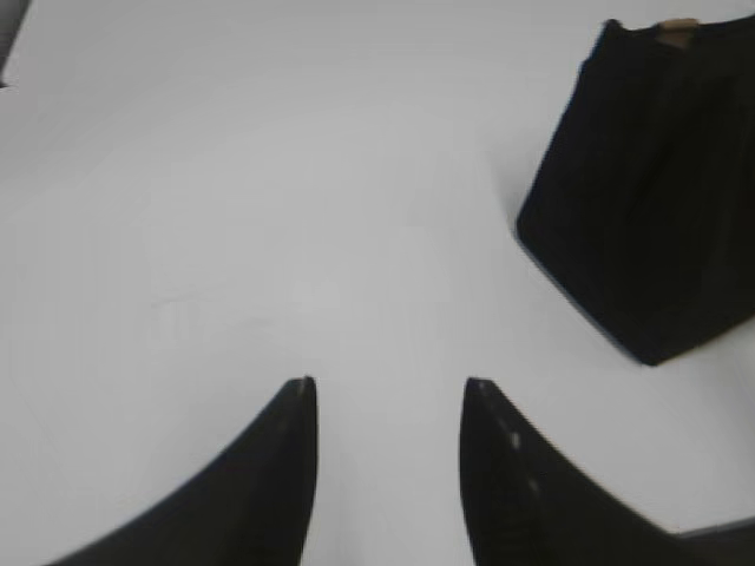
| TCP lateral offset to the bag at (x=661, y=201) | right by 6.6 inches |
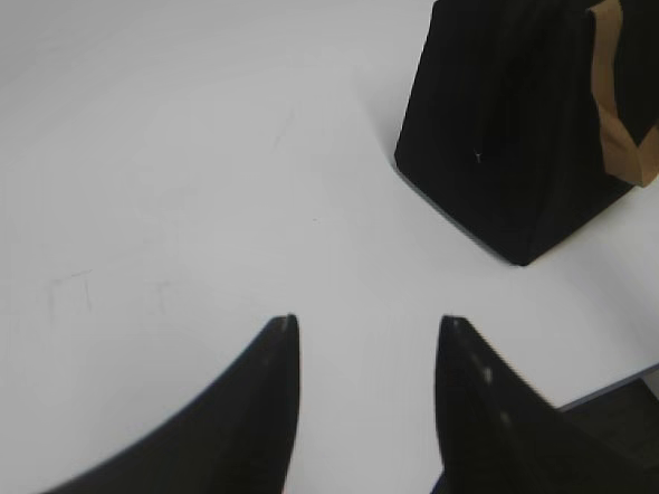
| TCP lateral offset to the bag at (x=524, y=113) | right by 4.1 inches |
